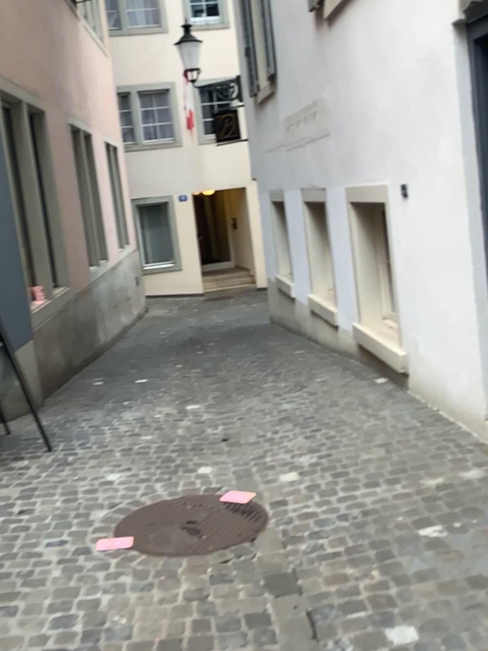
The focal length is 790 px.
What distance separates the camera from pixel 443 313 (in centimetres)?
451

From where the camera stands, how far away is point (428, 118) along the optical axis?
4.20 m

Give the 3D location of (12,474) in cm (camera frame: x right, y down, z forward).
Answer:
(-130, 83, 451)

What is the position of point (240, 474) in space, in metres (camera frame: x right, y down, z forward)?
(-0.02, 0.79, 4.27)

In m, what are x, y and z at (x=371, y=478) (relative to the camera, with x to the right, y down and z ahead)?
(0.63, 0.75, 3.95)

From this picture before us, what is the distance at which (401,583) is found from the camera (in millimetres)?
2930

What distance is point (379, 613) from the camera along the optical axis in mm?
2767

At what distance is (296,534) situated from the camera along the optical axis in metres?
3.47

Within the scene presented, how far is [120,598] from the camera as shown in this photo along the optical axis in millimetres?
3052

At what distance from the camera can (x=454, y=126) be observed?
3973 mm

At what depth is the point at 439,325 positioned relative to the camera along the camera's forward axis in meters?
4.59

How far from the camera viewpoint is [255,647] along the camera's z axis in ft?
8.77
